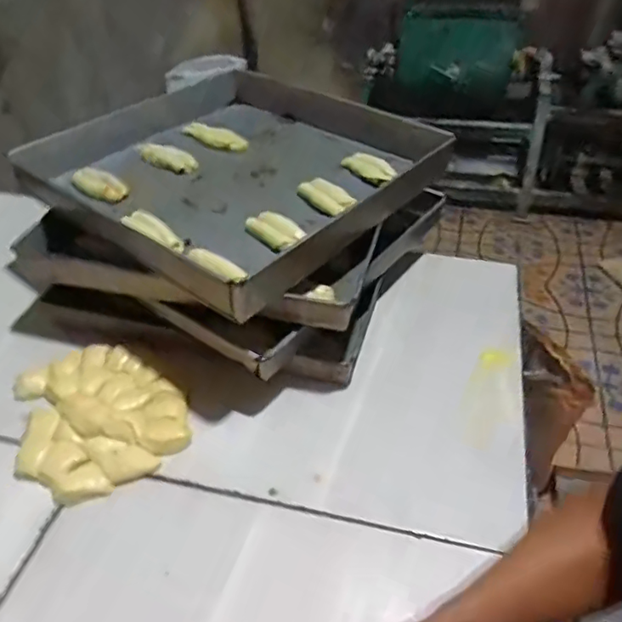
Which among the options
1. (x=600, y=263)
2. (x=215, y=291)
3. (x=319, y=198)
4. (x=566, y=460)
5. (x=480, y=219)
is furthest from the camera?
(x=480, y=219)

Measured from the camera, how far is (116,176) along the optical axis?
0.807m

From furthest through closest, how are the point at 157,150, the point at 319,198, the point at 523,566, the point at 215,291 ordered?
the point at 157,150
the point at 319,198
the point at 215,291
the point at 523,566

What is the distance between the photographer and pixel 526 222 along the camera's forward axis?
2666mm

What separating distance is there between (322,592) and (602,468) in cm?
139.5

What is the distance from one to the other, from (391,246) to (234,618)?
0.545 m

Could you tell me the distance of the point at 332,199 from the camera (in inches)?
30.41

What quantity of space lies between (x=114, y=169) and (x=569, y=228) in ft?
7.606

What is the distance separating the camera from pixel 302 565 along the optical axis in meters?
0.568

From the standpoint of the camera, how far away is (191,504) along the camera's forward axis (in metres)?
0.600

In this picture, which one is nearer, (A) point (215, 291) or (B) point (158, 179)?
(A) point (215, 291)

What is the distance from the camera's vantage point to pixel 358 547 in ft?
1.875

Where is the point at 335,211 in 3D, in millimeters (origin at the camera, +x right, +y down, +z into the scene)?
(33, -135, 757)

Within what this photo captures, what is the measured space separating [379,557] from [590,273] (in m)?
2.058

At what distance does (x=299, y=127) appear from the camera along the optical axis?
976 mm

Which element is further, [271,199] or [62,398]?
[271,199]

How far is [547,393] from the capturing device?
1.231 m

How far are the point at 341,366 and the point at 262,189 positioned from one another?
289 millimetres

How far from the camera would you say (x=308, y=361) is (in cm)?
71.9

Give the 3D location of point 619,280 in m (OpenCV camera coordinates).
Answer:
(1.224, -0.120, 2.220)

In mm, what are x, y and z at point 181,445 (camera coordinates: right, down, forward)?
(-151, 157, 654)

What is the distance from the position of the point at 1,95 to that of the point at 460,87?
1.937 meters

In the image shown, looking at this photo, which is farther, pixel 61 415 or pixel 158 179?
pixel 158 179
